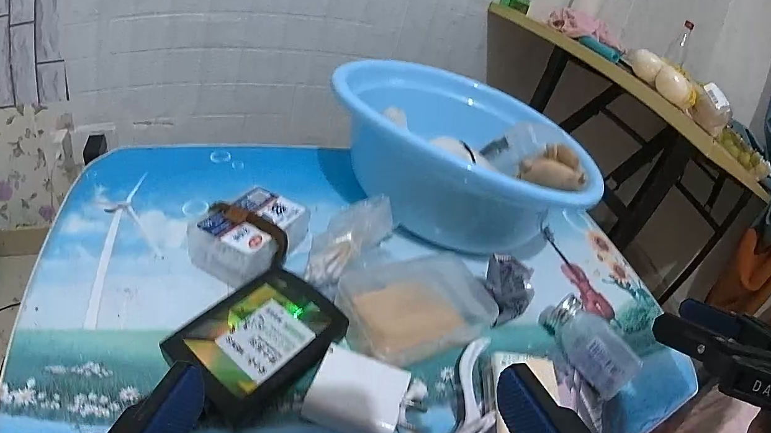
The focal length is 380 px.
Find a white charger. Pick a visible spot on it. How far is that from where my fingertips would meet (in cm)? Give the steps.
Where the fingertips would meet: pixel (348, 357), depth ≈ 13.1 cm
White charger: pixel (354, 396), depth ≈ 17.2 cm
Forward = object depth − fingertip depth = 17.2 − 13.1 = 4.1 cm
Right of the fingertips ≈ 0.3 cm
Down from the fingertips ≈ 3.0 cm
Straight-line distance = √(forward² + right² + down²) = √(4.1² + 0.3² + 3.0²) = 5.1 cm
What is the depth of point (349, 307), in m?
0.23
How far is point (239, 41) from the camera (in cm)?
63.4
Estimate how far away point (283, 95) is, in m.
0.75
